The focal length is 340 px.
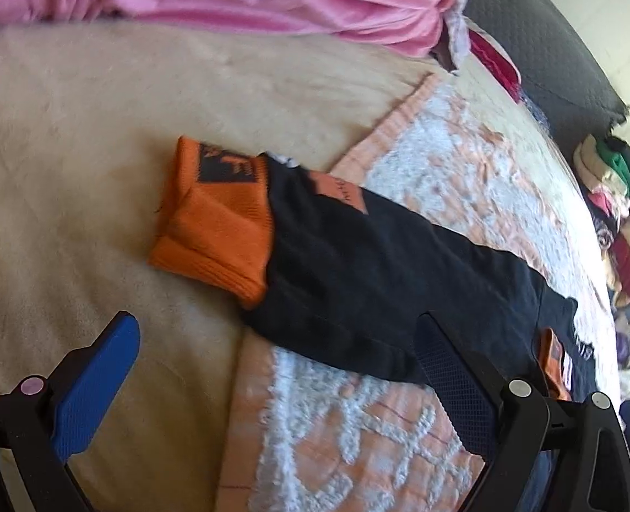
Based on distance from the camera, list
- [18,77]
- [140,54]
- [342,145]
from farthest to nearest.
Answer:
1. [342,145]
2. [140,54]
3. [18,77]

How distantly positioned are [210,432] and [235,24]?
12.66 inches

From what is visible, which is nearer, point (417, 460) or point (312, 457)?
point (312, 457)

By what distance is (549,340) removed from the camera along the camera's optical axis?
29.1 cm

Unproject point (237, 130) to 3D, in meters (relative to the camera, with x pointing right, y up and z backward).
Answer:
(-0.049, 0.080, -0.204)

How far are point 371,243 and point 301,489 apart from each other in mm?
142

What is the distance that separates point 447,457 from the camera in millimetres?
176

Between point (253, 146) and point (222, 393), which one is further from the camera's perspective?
point (253, 146)

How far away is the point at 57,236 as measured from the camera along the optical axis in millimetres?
115

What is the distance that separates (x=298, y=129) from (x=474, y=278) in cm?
18.5

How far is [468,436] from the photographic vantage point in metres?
0.074

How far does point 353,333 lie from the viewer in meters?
0.162

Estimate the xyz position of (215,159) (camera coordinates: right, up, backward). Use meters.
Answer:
(-0.051, 0.049, -0.164)

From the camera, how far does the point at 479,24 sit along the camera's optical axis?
1424 millimetres

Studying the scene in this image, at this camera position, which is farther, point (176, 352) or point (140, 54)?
point (140, 54)

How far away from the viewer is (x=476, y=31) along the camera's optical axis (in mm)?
1228

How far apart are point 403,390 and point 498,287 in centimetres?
15.7

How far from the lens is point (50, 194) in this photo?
0.118m

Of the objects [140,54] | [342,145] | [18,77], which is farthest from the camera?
[342,145]

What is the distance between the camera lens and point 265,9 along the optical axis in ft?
0.822

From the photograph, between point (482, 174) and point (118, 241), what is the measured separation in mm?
452

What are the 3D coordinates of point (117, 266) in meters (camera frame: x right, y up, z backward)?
(-0.083, -0.006, -0.126)

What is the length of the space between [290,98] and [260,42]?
0.087 m
